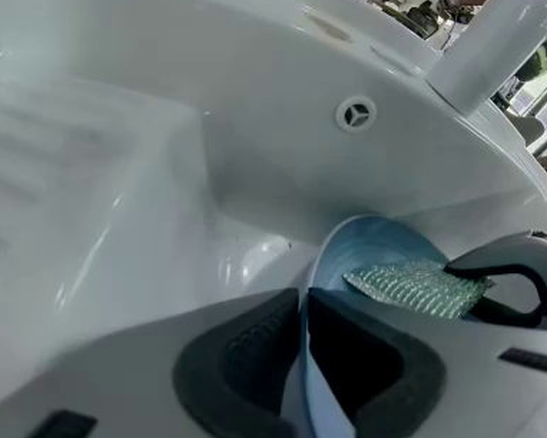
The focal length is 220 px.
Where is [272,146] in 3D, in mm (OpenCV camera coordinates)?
(-1, -49, 142)

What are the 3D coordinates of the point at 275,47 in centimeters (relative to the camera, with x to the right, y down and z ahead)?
(-0.1, -9.3, 9.6)

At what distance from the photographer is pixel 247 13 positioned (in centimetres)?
8.3

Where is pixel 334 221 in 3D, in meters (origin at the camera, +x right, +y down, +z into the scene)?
(0.057, 0.003, 0.200)

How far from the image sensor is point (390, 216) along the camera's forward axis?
0.203m

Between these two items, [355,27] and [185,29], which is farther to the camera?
[355,27]

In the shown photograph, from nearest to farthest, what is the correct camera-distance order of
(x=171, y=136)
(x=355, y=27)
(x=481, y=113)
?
(x=171, y=136), (x=355, y=27), (x=481, y=113)

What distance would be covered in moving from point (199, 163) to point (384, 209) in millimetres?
171

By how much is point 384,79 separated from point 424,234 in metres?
0.199

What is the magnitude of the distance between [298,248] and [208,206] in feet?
0.284

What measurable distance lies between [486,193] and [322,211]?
0.200 metres

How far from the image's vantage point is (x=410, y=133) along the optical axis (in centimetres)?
13.4

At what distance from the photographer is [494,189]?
0.175m

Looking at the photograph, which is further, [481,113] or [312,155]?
[481,113]

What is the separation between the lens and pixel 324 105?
0.397 ft

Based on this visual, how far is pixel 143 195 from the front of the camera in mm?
94

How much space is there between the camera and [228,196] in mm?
167

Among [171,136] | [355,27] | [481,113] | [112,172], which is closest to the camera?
[112,172]

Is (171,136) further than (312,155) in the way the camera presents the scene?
No

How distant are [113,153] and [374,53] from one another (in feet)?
0.570

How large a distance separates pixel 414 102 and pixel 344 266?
141 millimetres

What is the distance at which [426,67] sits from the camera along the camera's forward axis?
15.1 centimetres

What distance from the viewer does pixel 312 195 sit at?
0.579 ft
